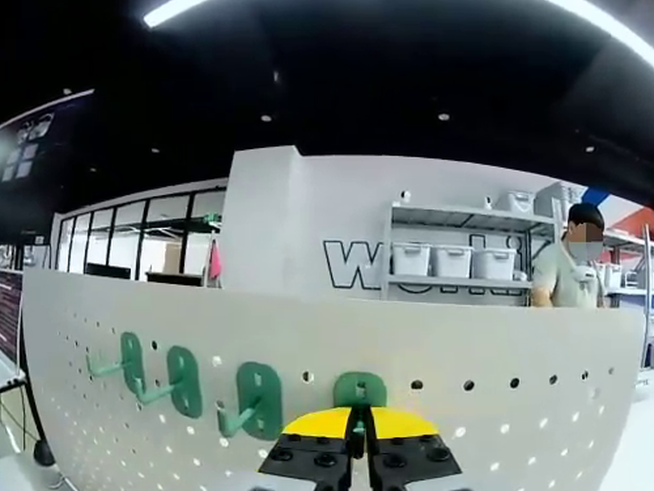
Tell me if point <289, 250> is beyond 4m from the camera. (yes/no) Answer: No
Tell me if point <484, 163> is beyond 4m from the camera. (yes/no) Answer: No
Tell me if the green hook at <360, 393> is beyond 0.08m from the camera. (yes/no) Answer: Yes
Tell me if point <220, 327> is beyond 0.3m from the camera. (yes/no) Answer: No
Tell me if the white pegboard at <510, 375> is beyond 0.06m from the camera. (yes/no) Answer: Yes
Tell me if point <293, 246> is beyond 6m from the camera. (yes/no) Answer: No
